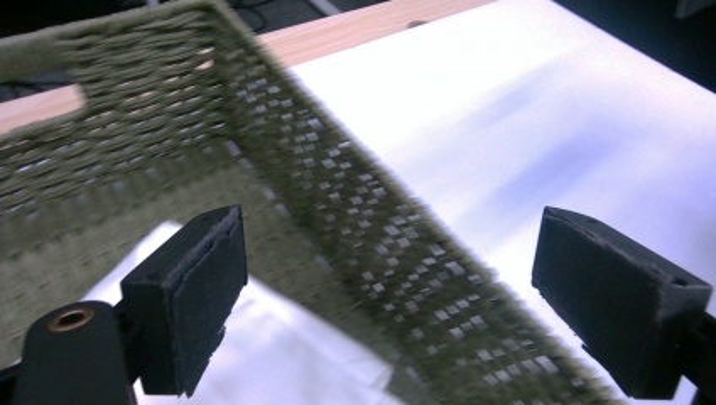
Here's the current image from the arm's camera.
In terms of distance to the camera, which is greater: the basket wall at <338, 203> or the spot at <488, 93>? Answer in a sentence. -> Of the basket wall at <338, 203> and the spot at <488, 93>, the more distant from the viewpoint is the spot at <488, 93>.
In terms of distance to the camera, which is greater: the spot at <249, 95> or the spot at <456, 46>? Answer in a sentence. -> Of the spot at <249, 95> and the spot at <456, 46>, the more distant from the viewpoint is the spot at <456, 46>.
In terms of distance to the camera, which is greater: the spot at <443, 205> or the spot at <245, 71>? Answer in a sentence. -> Of the spot at <443, 205> and the spot at <245, 71>, the more distant from the viewpoint is the spot at <443, 205>.
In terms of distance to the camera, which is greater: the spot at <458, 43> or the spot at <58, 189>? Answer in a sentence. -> Of the spot at <458, 43> and the spot at <58, 189>, the more distant from the viewpoint is the spot at <458, 43>.
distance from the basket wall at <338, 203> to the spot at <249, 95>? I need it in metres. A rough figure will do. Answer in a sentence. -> The spot at <249, 95> lies at a distance from the basket wall at <338, 203> of about 0.10 m.
